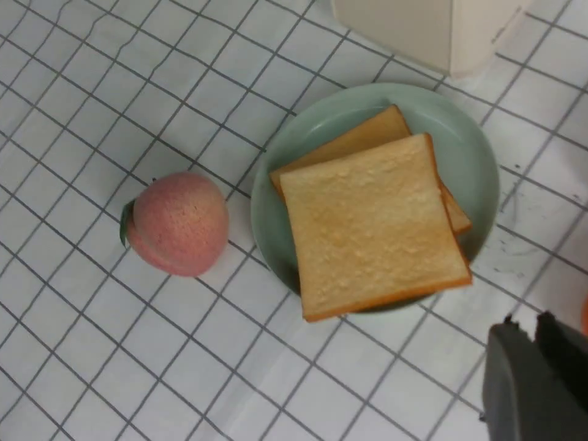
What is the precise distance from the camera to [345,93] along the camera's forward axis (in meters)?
0.446

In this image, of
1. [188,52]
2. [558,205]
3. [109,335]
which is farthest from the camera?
[188,52]

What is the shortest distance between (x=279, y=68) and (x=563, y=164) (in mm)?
248

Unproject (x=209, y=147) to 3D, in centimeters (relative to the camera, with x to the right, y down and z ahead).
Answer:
(-7.4, -6.5, 49.4)

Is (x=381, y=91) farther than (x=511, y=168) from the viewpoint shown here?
Yes

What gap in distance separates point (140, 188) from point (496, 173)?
11.89 inches

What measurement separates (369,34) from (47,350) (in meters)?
0.372

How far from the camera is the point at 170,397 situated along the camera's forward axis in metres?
0.434

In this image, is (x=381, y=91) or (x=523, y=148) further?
(x=381, y=91)

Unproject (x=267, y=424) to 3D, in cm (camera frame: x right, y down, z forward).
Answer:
(-1.9, 15.0, 40.6)

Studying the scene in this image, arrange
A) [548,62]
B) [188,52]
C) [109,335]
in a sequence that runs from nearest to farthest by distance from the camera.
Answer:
[548,62], [109,335], [188,52]

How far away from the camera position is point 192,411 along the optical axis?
42.6 centimetres

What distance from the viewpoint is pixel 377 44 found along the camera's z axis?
0.434 m

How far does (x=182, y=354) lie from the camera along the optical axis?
0.442 metres

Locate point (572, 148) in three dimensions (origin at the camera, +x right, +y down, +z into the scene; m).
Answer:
(0.200, -0.052, 0.397)

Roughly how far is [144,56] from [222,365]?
12.21 inches

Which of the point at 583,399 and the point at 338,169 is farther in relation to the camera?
the point at 338,169

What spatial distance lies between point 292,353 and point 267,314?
0.119ft

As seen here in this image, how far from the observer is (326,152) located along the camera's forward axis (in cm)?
43.9

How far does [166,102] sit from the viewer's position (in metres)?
0.523

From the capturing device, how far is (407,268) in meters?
0.372

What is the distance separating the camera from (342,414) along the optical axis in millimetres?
392

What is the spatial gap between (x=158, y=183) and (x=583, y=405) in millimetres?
359
